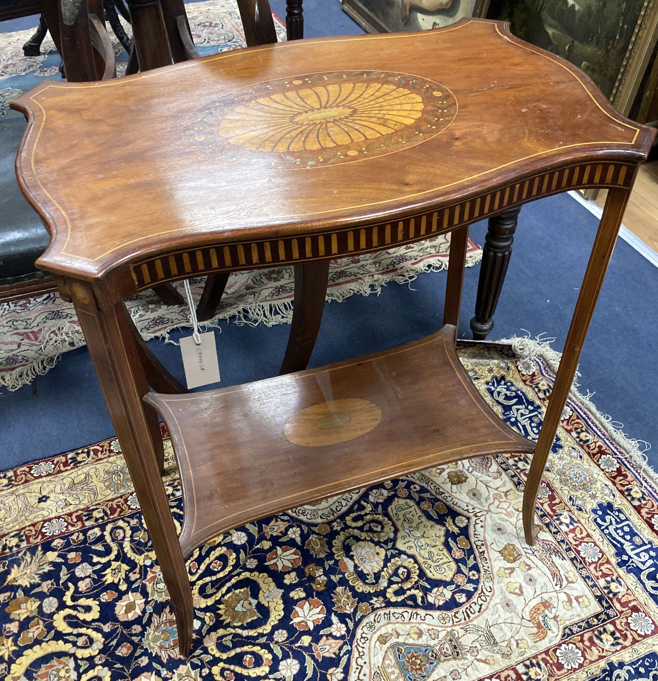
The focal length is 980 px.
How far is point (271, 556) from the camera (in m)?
1.320
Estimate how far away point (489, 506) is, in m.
1.377
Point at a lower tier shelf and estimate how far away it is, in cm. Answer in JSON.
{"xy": [326, 432], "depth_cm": 130.5}
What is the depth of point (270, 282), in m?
1.792
